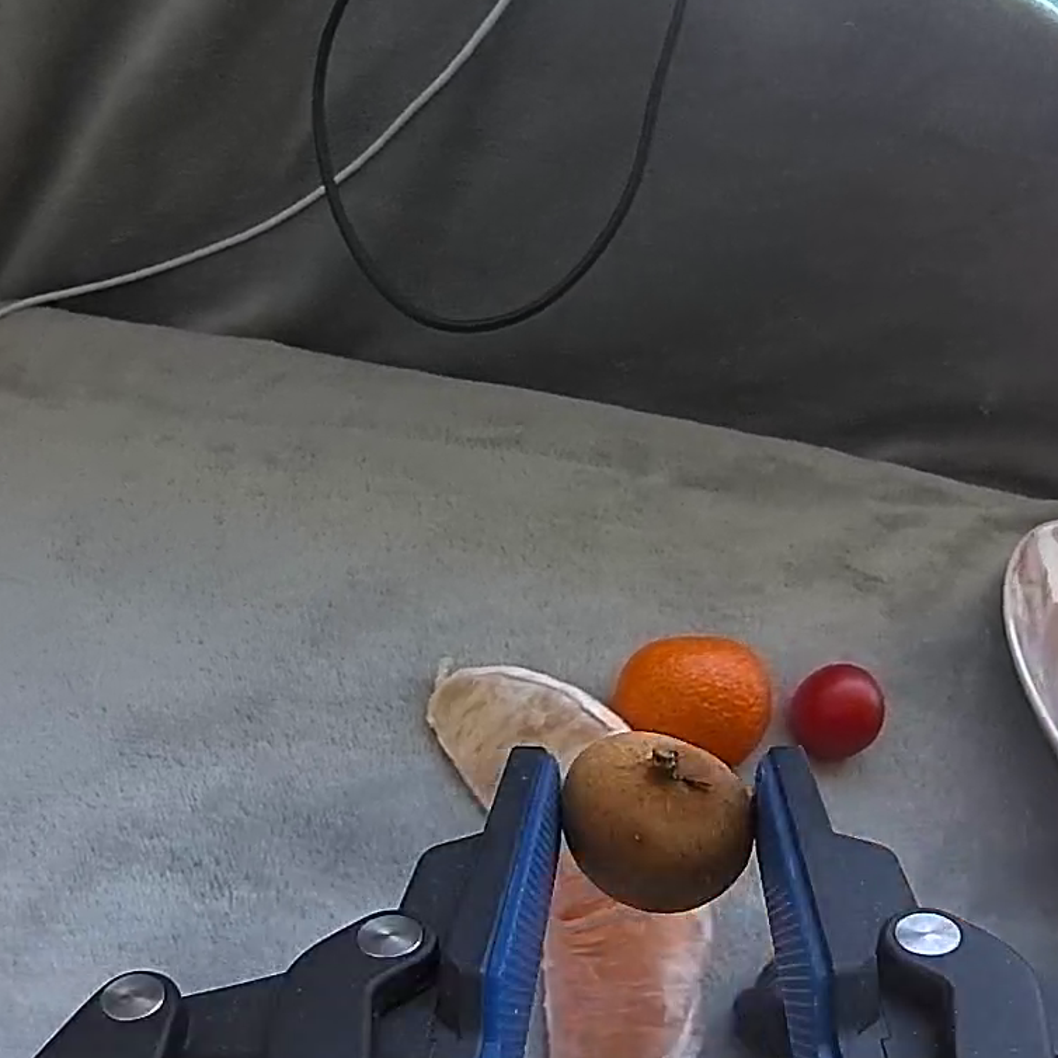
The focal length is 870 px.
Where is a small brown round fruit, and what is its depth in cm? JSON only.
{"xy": [655, 810], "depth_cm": 11.2}
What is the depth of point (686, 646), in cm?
20.3
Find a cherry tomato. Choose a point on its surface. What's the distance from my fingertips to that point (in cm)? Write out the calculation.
Where the fingertips would meet: at (658, 777), depth ~ 13.1 cm
Cherry tomato: at (834, 709), depth ~ 21.9 cm
Ahead = object depth - fingertip depth = 21.9 - 13.1 = 8.8 cm
Right of the fingertips ~ 4.5 cm
Down from the fingertips ~ 0.6 cm
Distance = sqrt(ahead**2 + right**2 + down**2) = sqrt(8.8**2 + 4.5**2 + 0.6**2) = 9.9 cm
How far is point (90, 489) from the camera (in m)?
0.203
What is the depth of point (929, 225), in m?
0.299
